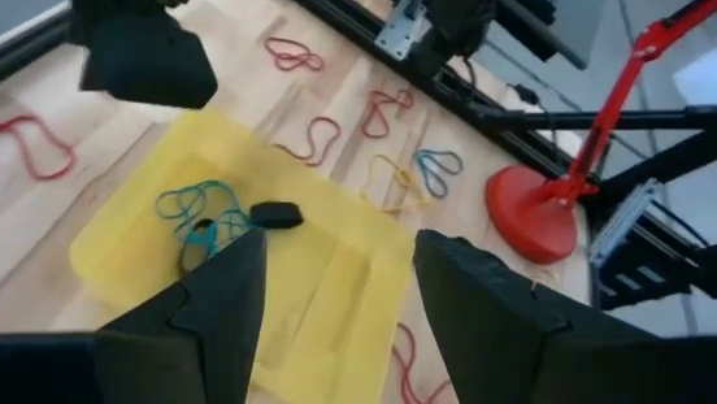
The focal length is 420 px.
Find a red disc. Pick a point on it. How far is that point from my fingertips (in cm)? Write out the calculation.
Where the fingertips would meet: at (343, 247), depth: about 11.0 cm
Red disc: at (533, 222), depth: about 57.1 cm
Forward = object depth - fingertip depth = 57.1 - 11.0 = 46.1 cm
Right of the fingertips: about 30.1 cm
Down from the fingertips: about 4.7 cm
Straight-line distance = sqrt(forward^2 + right^2 + down^2) = sqrt(46.1^2 + 30.1^2 + 4.7^2) = 55.3 cm
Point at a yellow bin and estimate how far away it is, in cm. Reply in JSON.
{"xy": [340, 259], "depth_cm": 44.5}
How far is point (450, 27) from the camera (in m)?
0.567
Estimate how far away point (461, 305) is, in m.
0.081
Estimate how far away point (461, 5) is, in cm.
53.6
